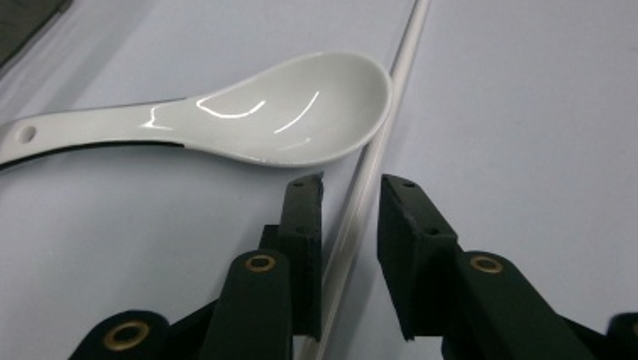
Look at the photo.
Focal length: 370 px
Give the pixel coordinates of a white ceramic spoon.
x=239, y=122
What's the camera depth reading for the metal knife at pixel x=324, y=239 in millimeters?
no metal knife in this image
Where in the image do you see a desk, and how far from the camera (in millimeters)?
x=552, y=105, 147 millimeters
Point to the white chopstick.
x=366, y=190
